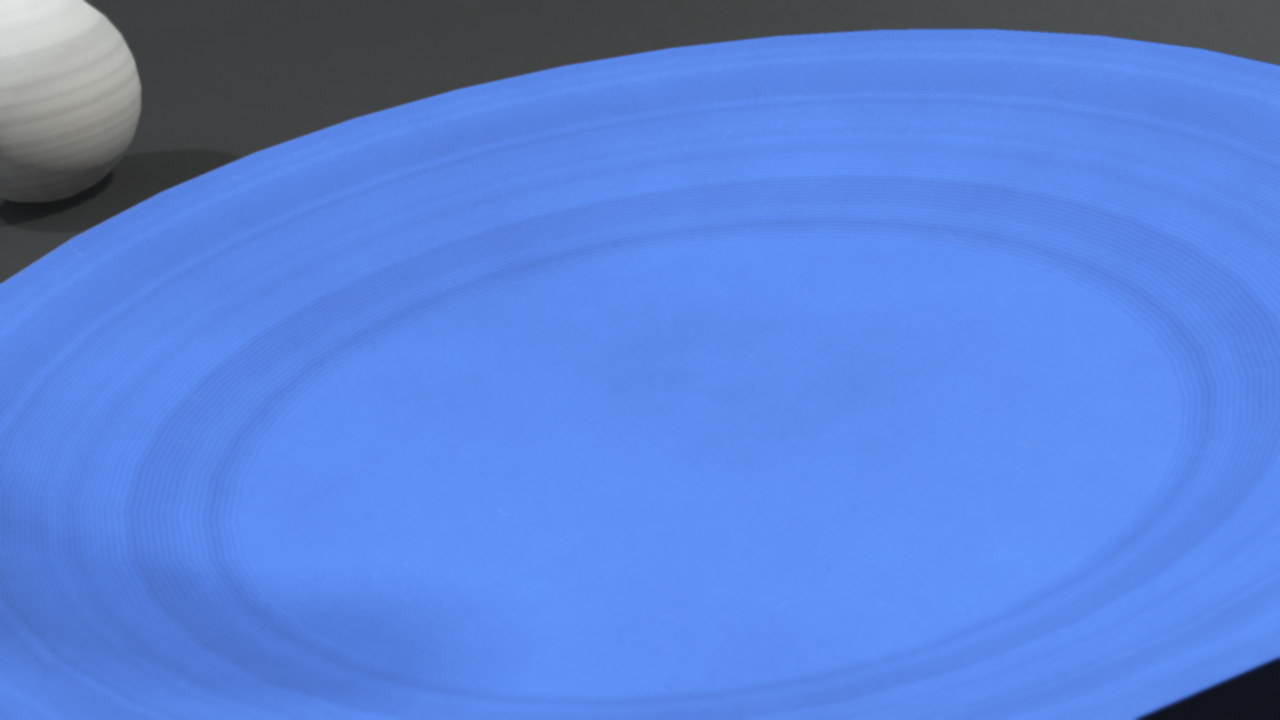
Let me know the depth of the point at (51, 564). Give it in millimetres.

272

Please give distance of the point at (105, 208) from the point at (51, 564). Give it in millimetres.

172

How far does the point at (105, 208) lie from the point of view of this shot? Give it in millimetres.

431

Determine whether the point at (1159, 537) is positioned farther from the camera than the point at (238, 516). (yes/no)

no

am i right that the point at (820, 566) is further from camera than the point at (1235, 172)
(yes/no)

no

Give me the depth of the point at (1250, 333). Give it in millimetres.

294

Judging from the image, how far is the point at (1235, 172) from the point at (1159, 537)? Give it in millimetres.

93

